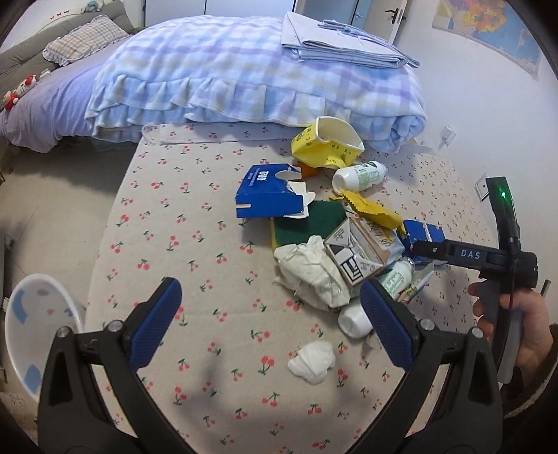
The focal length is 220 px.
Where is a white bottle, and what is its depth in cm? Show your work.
Pixel: (361, 175)
Opposite edges: (356, 164), (362, 191)
Size in pixels = sqrt((362 - 356)^2 + (191 - 164)^2) = 28 px
True size: about 3.8 cm
Depth = focal length * true size / size in pixels = 220 * 3.8 / 28 = 29.9 cm
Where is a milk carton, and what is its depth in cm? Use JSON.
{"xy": [363, 244], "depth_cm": 15.1}
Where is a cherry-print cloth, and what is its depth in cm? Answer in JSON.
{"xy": [195, 244], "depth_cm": 21.6}
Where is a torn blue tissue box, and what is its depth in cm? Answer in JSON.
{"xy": [267, 194], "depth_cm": 20.4}
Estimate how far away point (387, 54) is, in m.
0.235
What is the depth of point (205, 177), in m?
0.271
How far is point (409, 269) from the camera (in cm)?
20.3
